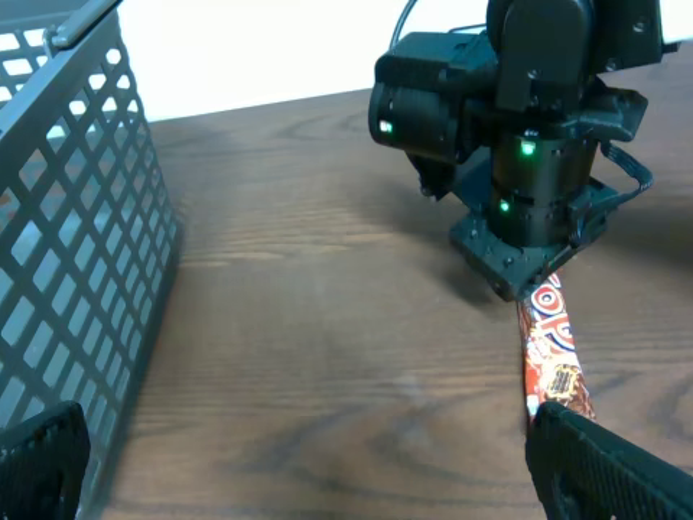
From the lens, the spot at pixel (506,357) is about 41 cm away.
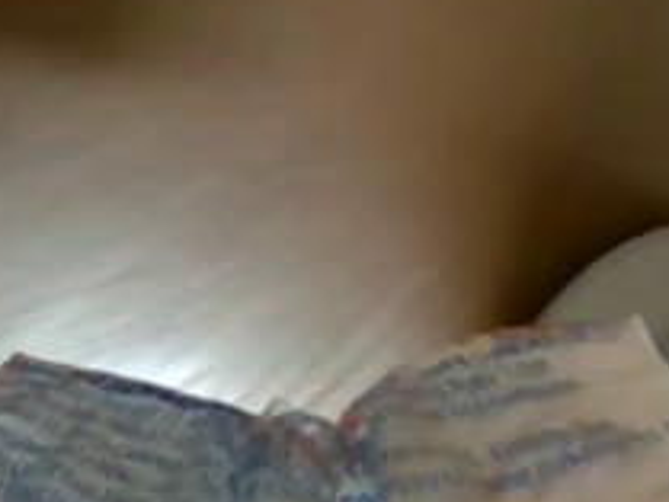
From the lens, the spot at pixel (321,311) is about 17 cm away.
